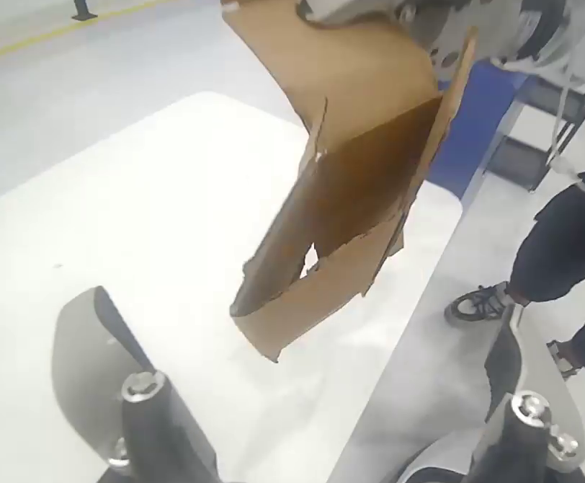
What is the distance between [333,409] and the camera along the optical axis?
0.34 meters

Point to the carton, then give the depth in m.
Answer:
(353, 148), 0.144 m

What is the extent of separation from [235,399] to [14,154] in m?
1.99

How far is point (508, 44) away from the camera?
0.20 metres

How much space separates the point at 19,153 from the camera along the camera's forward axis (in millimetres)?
1797

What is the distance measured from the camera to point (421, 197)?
587 millimetres

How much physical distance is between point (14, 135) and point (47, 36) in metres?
1.26

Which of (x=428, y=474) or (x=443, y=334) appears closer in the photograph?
(x=428, y=474)

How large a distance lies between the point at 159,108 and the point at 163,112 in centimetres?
155.5

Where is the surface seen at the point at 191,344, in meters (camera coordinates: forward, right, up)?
(0.393, -0.114, -0.116)

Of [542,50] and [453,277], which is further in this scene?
[453,277]

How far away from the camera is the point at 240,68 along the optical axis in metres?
2.51

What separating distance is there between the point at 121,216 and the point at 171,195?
7.8 cm

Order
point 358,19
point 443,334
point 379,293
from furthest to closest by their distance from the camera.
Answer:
1. point 443,334
2. point 379,293
3. point 358,19

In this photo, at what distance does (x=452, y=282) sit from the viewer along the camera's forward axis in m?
1.30

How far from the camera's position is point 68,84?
2251mm

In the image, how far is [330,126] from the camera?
0.14 meters

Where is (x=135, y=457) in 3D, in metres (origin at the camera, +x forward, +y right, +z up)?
(0.065, -0.031, -0.042)
